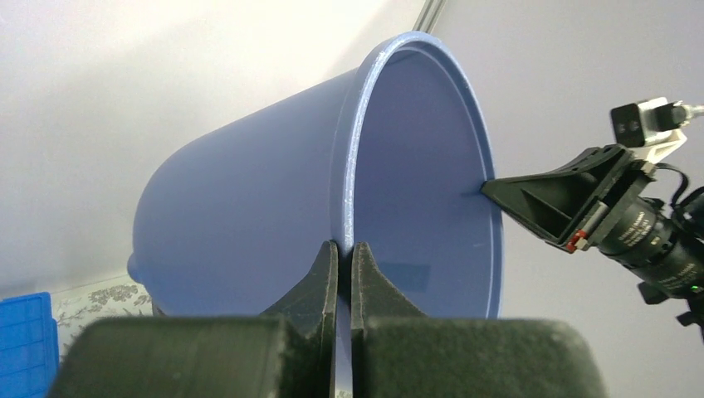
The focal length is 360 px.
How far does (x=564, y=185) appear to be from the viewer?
325 millimetres

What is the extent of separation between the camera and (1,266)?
1.866ft

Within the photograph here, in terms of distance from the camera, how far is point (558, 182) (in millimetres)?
326

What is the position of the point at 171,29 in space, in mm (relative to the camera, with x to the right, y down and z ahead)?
(-269, -256, 520)

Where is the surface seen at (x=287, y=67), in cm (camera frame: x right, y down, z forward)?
(-12.8, -26.1, 68.5)

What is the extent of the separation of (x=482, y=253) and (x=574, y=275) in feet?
1.646

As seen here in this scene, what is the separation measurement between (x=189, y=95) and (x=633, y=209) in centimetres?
62.4

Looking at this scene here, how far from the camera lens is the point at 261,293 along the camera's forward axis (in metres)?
0.176

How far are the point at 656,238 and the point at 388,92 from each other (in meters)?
0.265

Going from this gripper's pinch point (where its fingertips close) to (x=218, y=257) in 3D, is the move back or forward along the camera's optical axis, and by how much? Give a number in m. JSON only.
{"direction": "forward", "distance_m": 0.044}

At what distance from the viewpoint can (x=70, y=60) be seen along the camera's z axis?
0.461 meters

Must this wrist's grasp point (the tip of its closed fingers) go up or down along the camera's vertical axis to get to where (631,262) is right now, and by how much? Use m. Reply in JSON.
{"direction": "down", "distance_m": 0.036}

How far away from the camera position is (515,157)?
2.626 ft

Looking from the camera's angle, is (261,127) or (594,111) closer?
(261,127)

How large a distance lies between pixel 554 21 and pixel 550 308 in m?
0.599

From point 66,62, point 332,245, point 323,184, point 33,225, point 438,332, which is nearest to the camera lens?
point 438,332

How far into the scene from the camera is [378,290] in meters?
0.092

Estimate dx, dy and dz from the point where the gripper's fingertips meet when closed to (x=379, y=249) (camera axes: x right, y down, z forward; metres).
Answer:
(0.027, 0.026, 0.190)

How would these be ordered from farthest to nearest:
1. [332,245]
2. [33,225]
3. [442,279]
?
[33,225]
[442,279]
[332,245]

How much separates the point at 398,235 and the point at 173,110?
1.529ft

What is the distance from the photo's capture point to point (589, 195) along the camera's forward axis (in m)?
0.318

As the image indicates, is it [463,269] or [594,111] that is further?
[594,111]

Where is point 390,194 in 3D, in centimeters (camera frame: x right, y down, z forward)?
(3.5, -0.8, 33.7)

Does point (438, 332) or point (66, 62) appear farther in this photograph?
point (66, 62)

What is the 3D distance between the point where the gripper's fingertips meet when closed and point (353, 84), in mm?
73

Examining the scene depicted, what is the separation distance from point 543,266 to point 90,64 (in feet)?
2.840

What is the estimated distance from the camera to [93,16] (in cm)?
45.2
